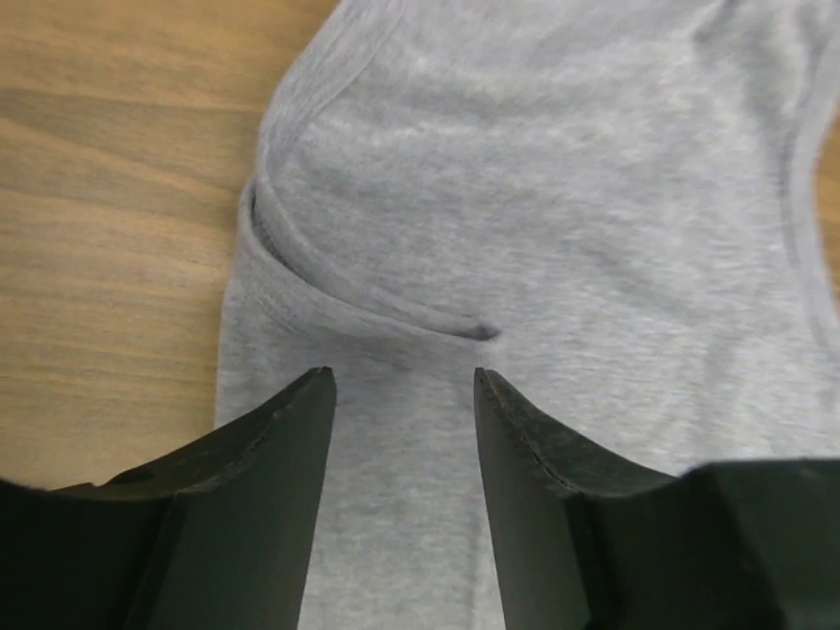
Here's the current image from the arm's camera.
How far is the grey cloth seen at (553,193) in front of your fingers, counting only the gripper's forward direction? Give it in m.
0.071 m
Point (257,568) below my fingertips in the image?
yes
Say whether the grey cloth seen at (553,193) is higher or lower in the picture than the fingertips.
higher
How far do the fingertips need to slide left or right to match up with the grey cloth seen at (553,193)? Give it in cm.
right: 5.3 cm
